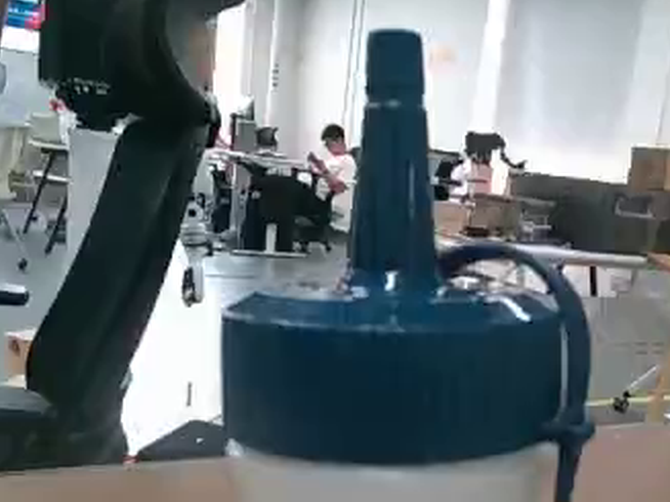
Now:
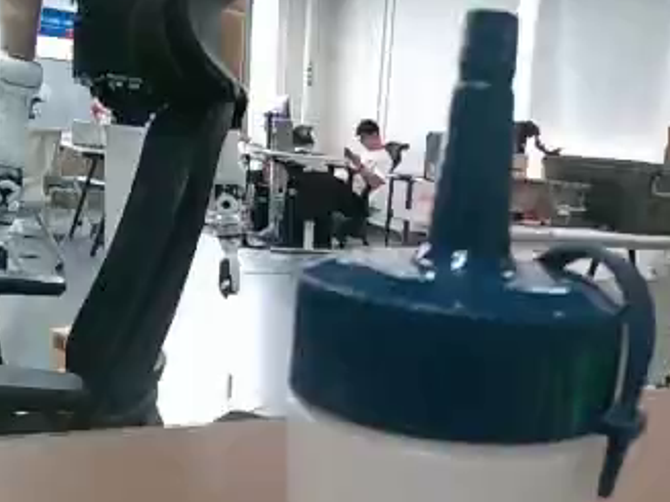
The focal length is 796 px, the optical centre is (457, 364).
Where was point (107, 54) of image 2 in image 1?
[78, 64]
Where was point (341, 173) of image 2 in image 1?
[304, 177]
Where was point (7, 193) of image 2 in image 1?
out of view
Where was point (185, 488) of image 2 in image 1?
out of view
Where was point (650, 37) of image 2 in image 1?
[616, 57]
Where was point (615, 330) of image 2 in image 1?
moved
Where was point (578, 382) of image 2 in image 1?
moved
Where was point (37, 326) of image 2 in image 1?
out of view
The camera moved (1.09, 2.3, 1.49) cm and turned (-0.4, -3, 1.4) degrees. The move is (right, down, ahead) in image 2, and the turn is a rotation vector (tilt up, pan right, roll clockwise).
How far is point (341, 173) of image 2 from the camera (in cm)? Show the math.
In image 1: (304, 177)
Lens distortion: small
Corrected for the turn = (304, 177) rotated by (0.4, 3, -1.4) degrees = (342, 176)
Disparity in y = 176 - 173 = 3 px, too small to triangulate
Estimated depth ≈ 580.9 cm
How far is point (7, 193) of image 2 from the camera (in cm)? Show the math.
In image 1: out of view, so can't triangulate
Estimated depth ≈ 181.8 cm
